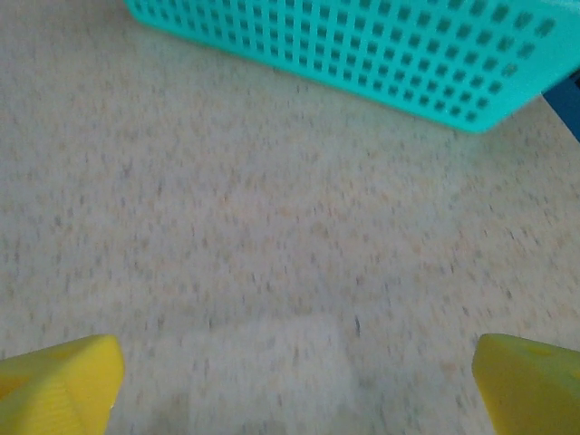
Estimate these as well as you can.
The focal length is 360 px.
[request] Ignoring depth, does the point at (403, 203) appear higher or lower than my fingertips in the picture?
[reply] In the picture, the point at (403, 203) appears higher than the fingertips.
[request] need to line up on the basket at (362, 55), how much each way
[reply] Adjust 4.2cm to the right and 6.7cm up.
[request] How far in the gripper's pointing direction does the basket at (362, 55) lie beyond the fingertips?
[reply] Something like 17.1cm.
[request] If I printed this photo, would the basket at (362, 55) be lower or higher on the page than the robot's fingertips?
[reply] In the photo, the basket at (362, 55) appears higher than the robot's fingertips.
